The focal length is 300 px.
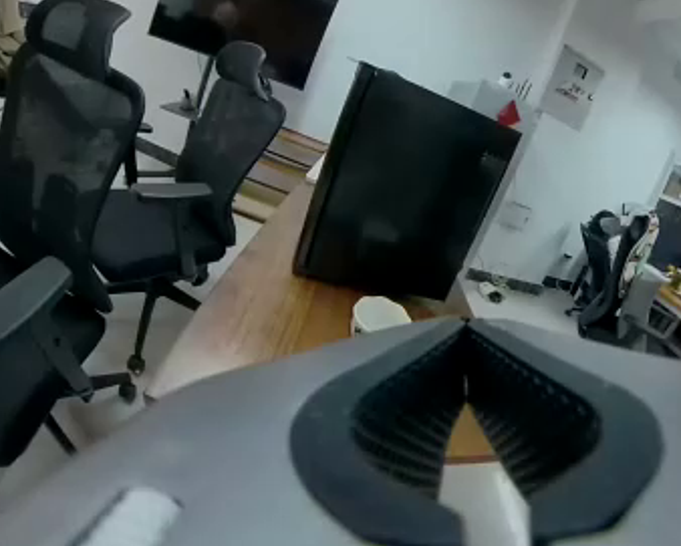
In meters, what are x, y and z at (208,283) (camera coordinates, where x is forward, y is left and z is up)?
(1.717, 0.695, -0.073)

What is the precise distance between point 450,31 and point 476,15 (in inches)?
10.09

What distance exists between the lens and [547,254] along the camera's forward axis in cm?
229.6

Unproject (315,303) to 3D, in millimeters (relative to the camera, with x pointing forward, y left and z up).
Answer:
(681, 52, -63)

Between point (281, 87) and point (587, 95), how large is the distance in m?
2.432

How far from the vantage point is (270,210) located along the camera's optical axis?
2.412m

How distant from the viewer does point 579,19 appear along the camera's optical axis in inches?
48.82

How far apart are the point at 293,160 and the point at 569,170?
223.6cm

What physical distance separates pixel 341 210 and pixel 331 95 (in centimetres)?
176.2

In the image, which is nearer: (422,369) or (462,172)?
(422,369)

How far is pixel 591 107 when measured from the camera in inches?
62.49

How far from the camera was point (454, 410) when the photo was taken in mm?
113

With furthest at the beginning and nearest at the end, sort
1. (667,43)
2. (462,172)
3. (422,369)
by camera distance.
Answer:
(667,43) > (462,172) > (422,369)

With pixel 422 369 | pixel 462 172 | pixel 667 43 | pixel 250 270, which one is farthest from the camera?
pixel 667 43

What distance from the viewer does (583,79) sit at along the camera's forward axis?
1479mm

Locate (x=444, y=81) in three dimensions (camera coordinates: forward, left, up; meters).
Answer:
(1.815, -0.684, 1.374)

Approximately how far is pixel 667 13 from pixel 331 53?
269.0 cm

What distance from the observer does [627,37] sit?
1.205 meters

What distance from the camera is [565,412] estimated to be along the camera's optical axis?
0.206ft

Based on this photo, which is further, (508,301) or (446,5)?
(508,301)

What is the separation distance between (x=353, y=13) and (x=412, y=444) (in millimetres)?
2422

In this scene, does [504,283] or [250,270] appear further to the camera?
[504,283]

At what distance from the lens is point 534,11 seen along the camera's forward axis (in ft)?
4.588
